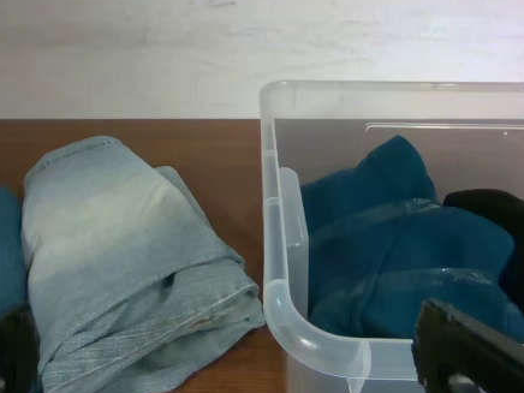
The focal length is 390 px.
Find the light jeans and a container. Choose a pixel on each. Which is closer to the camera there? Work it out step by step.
Light jeans: pixel (144, 291), depth ≈ 26.0 cm
Container: pixel (514, 138), depth ≈ 35.6 cm
Comparison: 26.0 < 35.6
Answer: light jeans
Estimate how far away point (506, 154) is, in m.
0.364
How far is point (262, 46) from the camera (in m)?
0.565
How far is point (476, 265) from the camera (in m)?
0.244
